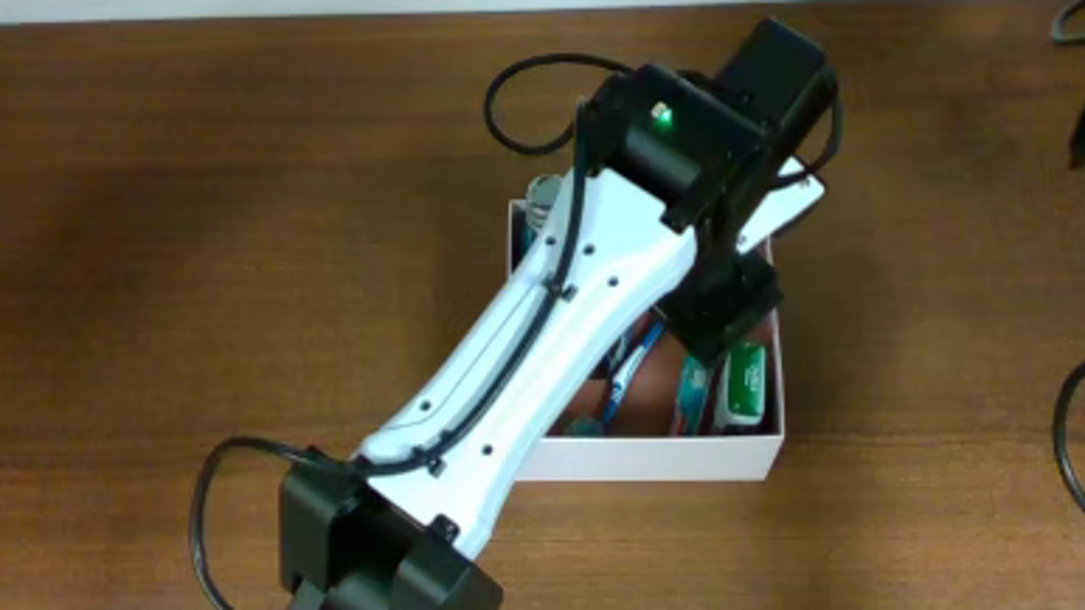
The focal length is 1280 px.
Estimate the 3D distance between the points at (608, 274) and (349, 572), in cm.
18.1
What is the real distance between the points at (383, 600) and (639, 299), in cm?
17.9
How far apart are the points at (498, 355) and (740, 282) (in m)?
0.24
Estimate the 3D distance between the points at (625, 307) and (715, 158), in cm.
7.6
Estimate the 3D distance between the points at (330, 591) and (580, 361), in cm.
15.7
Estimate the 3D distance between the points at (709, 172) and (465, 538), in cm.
19.0
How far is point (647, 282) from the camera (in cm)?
56.7
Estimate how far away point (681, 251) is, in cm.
56.6
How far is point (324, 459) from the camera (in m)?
0.54
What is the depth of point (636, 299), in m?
0.57
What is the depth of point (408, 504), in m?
0.54
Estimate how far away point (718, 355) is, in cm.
75.7
